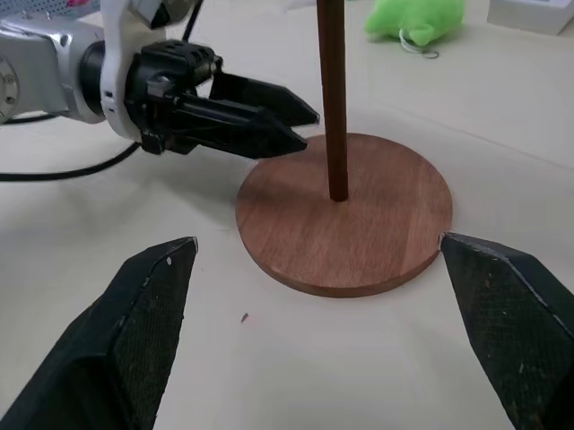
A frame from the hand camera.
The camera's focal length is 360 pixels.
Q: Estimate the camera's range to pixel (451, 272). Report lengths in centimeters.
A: approx. 9.4 centimeters
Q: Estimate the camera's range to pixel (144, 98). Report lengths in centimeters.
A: approx. 19.3 centimeters
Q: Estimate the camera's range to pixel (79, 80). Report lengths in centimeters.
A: approx. 21.1 centimeters
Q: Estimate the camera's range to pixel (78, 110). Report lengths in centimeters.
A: approx. 21.9 centimeters
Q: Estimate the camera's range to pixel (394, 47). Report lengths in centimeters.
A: approx. 39.9 centimeters
